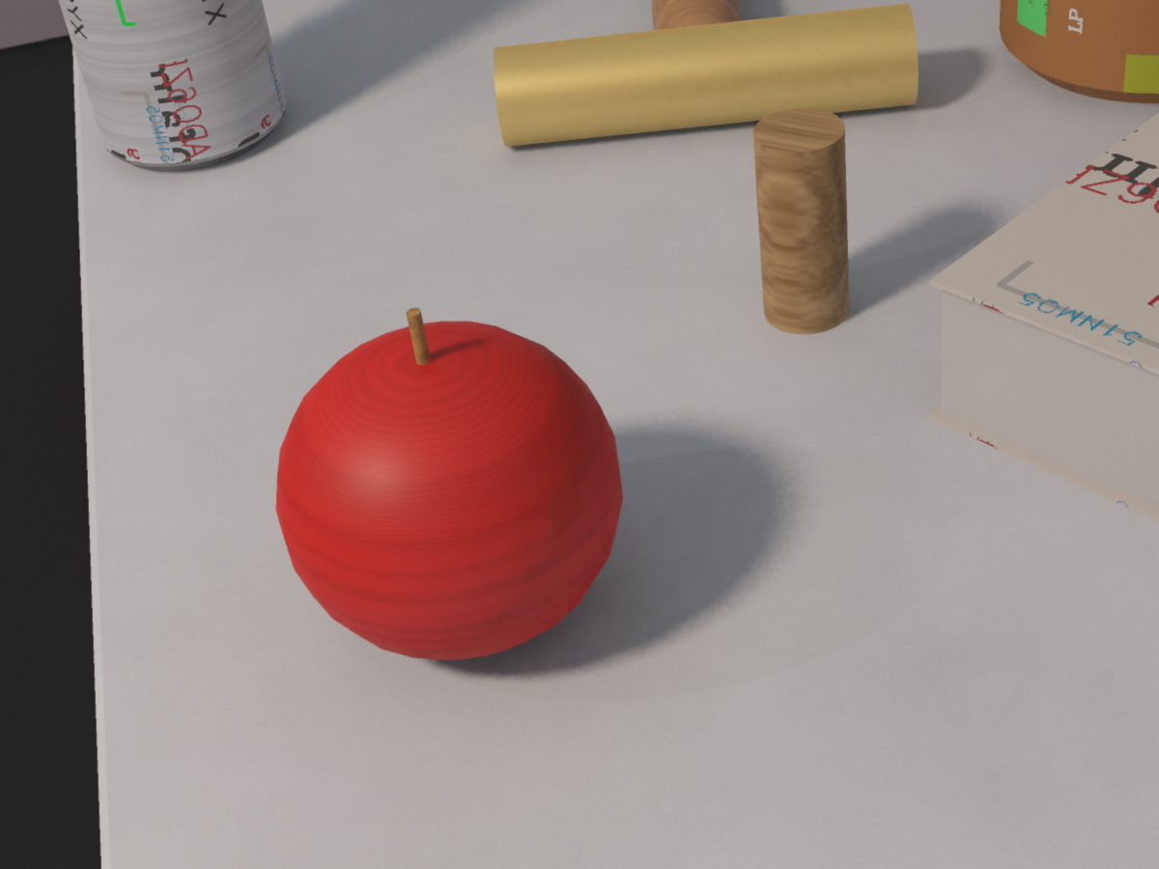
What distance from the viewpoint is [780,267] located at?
1.265 feet

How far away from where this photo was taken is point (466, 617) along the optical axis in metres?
0.296

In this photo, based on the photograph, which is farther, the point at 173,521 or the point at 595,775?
the point at 173,521

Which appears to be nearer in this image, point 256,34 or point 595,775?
point 595,775

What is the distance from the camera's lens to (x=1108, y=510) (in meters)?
0.337

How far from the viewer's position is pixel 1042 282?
0.340 m

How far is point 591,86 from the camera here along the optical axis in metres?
0.460

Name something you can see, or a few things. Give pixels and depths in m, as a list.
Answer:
- cylinder (803, 219): 0.376 m

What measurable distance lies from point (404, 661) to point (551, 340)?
0.341 feet

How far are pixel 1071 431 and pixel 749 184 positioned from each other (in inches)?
5.36

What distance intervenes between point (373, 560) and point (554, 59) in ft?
0.688

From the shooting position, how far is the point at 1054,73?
46.2 centimetres

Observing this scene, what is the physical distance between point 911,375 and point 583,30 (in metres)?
0.203

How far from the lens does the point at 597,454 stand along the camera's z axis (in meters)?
0.304

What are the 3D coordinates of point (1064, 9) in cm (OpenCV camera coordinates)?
(12.4, -10.9, 44.9)

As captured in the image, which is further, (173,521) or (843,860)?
(173,521)

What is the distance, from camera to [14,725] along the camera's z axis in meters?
1.598

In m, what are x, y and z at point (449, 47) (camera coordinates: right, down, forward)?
(-0.039, -0.118, 0.534)
